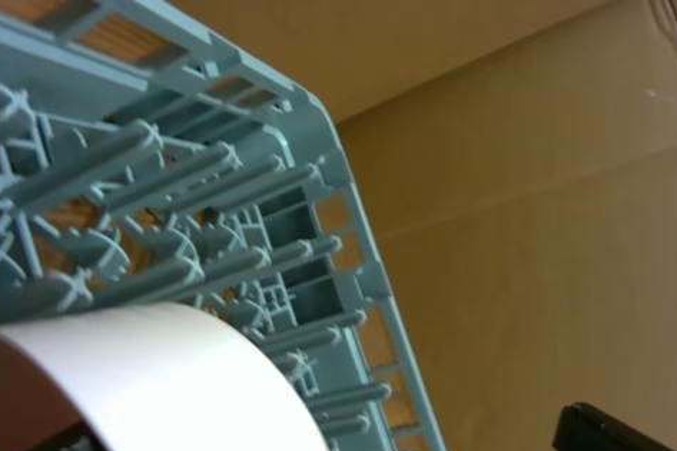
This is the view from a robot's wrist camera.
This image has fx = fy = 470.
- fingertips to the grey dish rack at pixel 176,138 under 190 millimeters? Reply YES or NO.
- NO
